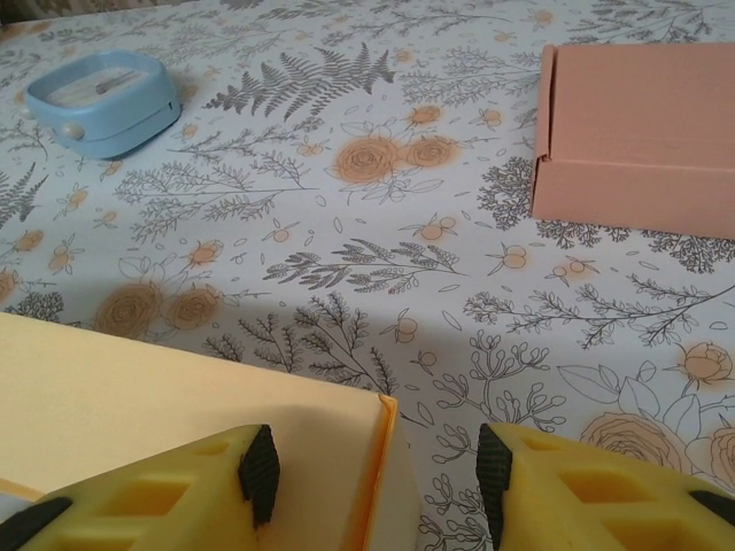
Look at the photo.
depth of the paper box @ [173, 402]
[cm]
Answer: 10.7 centimetres.
What's the 3D distance the point at [644, 33] to the paper box @ [173, 402], in cm?
Answer: 39.0 centimetres.
How far is the point at [87, 441] from me, looking through this camera, in cm?
Answer: 10.5 centimetres.
Tell me: the point at [453, 268] or the point at [667, 33], which is nearer the camera?
Answer: The point at [453, 268].
What distance is the point at [206, 319] from the camera at, in cm?
Answer: 24.4 centimetres.
distance from camera to the point at [244, 79], in cm?
Answer: 38.0 centimetres.
What's the depth of the point at [644, 33] in this frame, in cm?
Answer: 32.5 centimetres.
